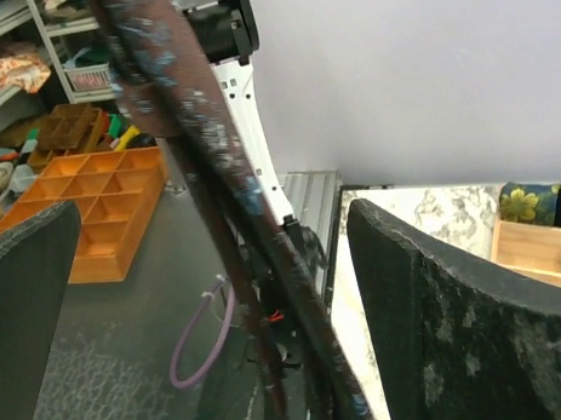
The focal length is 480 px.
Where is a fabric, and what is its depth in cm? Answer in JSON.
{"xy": [531, 203], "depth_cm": 57.3}
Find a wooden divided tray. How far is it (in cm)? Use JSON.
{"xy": [116, 188], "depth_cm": 89.9}
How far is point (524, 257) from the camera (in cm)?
60.3
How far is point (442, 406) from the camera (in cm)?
8.2
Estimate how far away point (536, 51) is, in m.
0.654
